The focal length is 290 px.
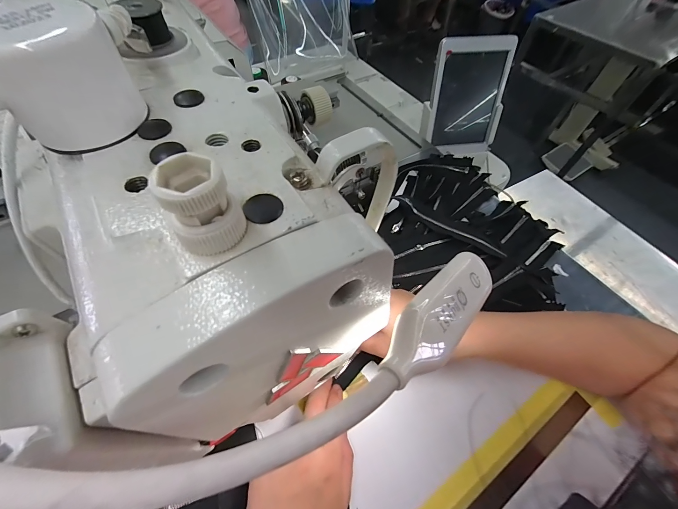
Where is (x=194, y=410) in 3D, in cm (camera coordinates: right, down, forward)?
(-4.5, 4.9, 9.2)

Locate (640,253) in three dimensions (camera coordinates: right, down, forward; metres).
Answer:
(0.746, -0.003, 0.721)

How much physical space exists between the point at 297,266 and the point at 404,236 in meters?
0.305

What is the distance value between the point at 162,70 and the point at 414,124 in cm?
67.6

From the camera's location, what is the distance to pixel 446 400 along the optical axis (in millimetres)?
295

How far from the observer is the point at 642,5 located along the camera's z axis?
1.372 metres

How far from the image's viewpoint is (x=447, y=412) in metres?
0.295

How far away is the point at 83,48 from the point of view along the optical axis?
95 mm

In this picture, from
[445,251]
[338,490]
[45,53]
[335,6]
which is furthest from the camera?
[335,6]

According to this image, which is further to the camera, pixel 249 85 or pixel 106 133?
pixel 249 85

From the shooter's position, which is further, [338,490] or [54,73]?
[338,490]

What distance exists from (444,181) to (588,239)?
0.539 meters

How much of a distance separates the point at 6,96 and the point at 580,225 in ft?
3.214

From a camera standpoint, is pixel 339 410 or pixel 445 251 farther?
pixel 445 251

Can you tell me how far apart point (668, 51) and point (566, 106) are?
0.410m

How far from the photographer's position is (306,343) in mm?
110

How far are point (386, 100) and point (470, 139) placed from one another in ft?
1.042

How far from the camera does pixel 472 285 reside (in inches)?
6.32

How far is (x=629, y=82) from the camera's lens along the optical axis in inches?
56.18

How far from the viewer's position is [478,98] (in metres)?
0.572

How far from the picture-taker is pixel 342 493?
232 millimetres

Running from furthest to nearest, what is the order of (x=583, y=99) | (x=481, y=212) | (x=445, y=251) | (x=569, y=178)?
(x=569, y=178)
(x=583, y=99)
(x=481, y=212)
(x=445, y=251)

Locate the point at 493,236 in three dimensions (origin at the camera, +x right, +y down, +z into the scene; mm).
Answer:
(218, -25, 412)
